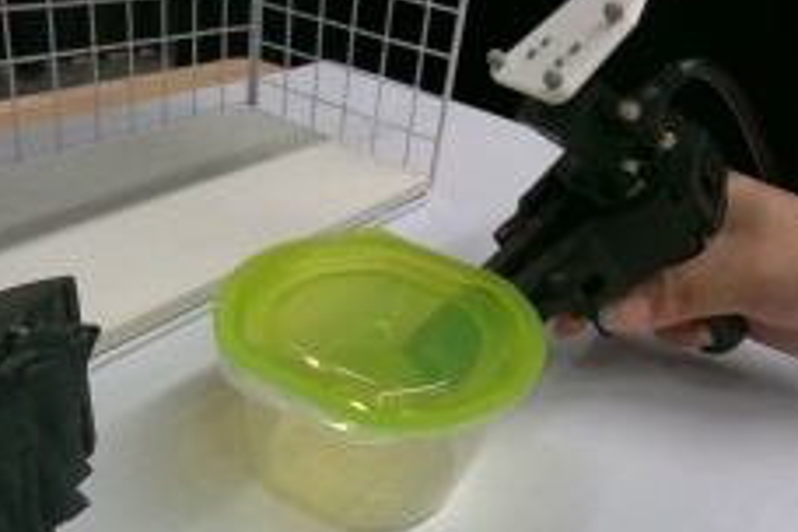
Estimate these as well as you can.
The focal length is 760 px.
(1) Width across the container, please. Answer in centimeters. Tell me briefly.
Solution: The breadth of the container is about 9.5 centimetres.
